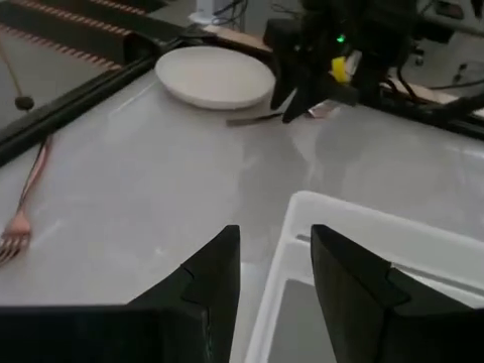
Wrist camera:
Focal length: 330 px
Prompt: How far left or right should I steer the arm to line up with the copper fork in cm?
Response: 22.9 cm to the left

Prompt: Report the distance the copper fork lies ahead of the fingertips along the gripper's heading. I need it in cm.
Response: 17.0 cm

